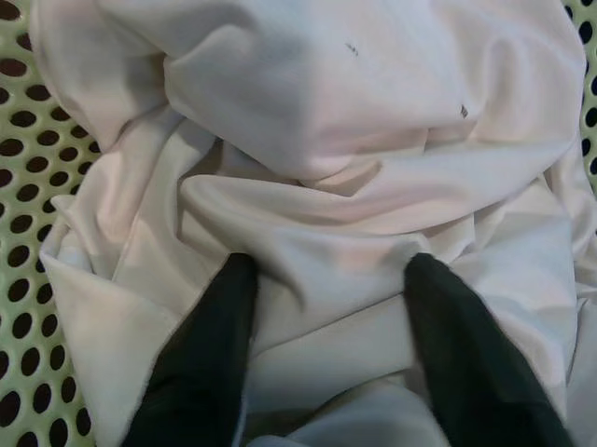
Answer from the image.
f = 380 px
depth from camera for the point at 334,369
0.092 meters, roughly.

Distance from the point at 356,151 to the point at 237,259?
Best guess: 0.042 meters.

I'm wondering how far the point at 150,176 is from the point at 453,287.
0.094 meters

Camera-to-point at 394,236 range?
Approximately 0.104 meters.

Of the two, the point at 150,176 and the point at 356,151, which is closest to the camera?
The nearer one is the point at 356,151.

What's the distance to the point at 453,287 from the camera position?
It's roughly 0.087 meters from the lens.

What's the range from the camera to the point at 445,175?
The depth is 0.110 meters.

